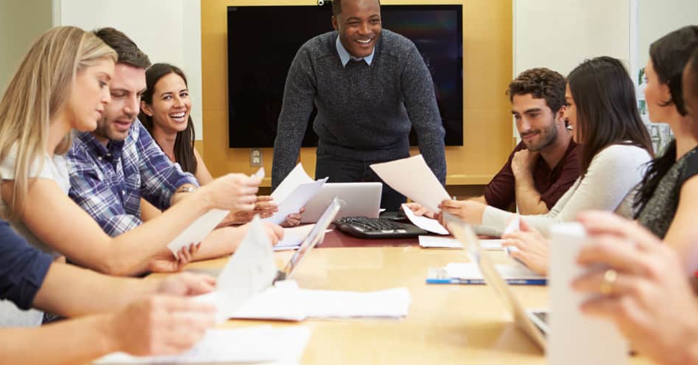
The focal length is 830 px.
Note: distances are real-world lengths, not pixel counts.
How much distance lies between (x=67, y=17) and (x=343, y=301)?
11.9ft

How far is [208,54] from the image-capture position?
5478 mm

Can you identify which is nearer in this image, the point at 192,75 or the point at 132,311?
the point at 132,311

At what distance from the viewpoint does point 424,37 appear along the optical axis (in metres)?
5.44

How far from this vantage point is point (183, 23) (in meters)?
5.06

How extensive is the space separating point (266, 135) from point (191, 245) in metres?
3.38

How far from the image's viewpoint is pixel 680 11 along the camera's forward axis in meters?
4.33

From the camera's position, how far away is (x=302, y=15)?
5.39 m

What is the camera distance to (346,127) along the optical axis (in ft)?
11.9

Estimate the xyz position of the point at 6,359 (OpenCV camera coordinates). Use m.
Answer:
(-0.43, 0.22, 1.05)

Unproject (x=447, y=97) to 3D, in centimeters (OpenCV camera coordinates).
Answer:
(65, -56, 550)

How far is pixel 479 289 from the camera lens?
168 centimetres

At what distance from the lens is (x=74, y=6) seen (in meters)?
4.61

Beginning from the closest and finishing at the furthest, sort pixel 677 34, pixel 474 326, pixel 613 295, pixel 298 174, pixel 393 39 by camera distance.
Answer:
pixel 613 295
pixel 474 326
pixel 677 34
pixel 298 174
pixel 393 39

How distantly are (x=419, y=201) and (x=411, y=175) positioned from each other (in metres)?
0.14

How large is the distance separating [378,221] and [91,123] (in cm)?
105

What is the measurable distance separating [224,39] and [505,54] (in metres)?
1.87

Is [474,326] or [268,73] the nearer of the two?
[474,326]

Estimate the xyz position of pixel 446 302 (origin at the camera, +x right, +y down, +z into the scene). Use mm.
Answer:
(182, 223, 1559)

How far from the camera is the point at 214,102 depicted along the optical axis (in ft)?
18.1

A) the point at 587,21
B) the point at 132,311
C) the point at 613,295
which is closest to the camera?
the point at 613,295

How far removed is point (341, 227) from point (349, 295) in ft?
3.51

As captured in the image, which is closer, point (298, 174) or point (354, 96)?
point (298, 174)
